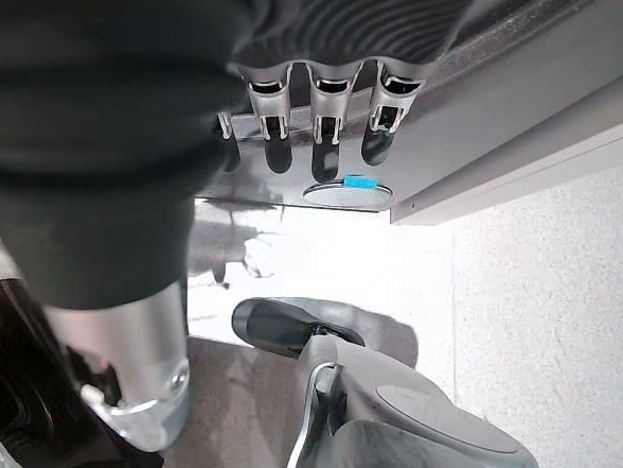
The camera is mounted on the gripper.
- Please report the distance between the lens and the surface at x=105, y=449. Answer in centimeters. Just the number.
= 34.6
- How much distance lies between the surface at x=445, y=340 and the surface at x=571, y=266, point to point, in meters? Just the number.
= 0.239
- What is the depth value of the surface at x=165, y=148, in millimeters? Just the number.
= 73
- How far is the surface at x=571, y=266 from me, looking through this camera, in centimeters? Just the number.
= 55.9
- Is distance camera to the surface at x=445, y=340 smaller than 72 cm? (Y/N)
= Y
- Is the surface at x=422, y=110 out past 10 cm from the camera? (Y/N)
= Y
